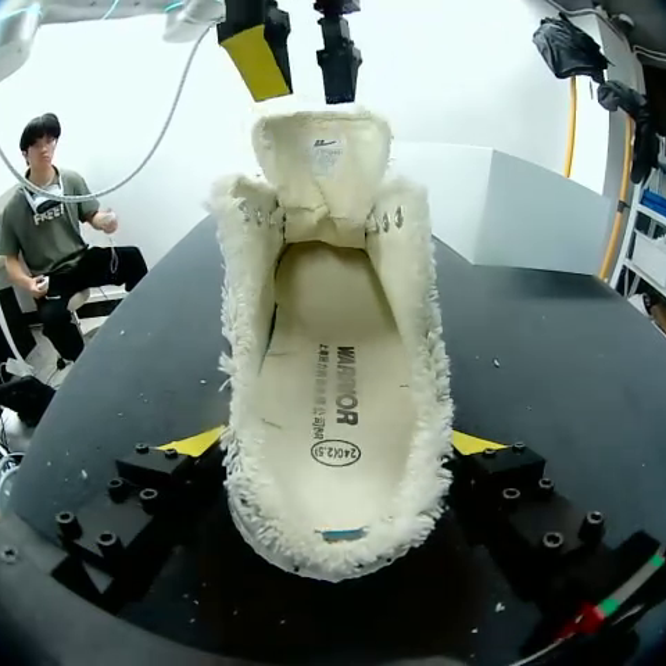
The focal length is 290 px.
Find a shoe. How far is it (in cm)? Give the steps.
Position in the image: (336, 440)
Edges: (231, 351), (442, 340)
Apparent size = sqrt((442 - 231)^2 + (351 - 340)^2) = 211 px
Physical size: about 7.3 cm
Depth = focal length * physical size / apparent size = 290 * 7.3 / 211 = 10.0 cm
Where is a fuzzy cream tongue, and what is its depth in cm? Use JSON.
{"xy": [323, 158], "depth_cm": 14.4}
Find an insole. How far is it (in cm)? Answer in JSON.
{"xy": [336, 408], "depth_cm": 11.3}
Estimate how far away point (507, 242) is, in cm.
30.0
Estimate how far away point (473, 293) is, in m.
0.254
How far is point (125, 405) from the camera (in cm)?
13.1
